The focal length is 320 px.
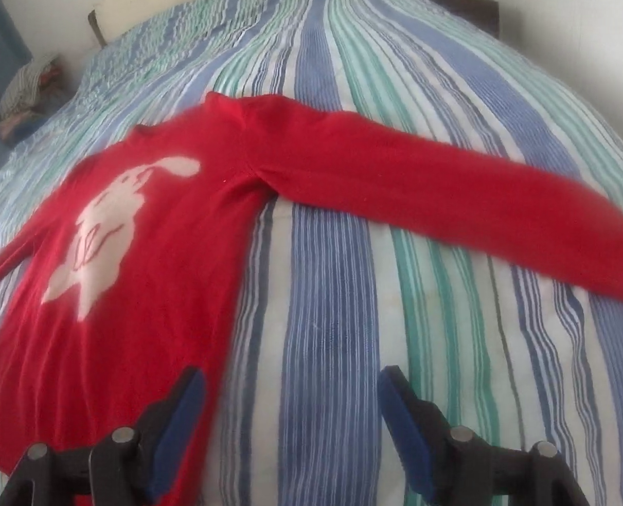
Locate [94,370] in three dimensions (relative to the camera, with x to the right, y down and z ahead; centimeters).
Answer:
(-15.4, 8.0, 17.5)

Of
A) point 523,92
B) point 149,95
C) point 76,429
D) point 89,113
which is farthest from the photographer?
point 89,113

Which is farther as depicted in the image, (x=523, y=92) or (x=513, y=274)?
(x=523, y=92)

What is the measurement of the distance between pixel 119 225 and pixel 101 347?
138 millimetres

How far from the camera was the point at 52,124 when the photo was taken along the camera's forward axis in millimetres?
932

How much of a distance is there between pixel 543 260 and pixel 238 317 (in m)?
0.199

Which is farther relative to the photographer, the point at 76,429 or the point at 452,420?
the point at 76,429

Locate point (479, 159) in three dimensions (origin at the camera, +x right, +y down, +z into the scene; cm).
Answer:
(13.6, -7.9, 22.4)

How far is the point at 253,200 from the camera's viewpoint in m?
0.241

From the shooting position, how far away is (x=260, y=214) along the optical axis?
0.777ft

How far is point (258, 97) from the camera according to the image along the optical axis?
0.347m

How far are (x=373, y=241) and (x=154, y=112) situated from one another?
18.85 inches

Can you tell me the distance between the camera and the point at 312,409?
148mm

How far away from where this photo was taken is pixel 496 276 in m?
0.169

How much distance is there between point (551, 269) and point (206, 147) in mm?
325

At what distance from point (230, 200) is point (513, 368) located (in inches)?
8.97

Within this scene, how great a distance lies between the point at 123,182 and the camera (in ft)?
1.092

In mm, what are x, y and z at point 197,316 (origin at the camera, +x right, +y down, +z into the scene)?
(-71, 39, 186)

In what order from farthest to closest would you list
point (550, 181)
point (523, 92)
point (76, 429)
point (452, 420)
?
point (523, 92) → point (550, 181) → point (76, 429) → point (452, 420)

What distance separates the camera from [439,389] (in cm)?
13.9

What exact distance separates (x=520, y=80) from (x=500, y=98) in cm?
6.8

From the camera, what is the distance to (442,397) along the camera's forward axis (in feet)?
0.449

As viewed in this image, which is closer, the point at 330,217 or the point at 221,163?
the point at 330,217
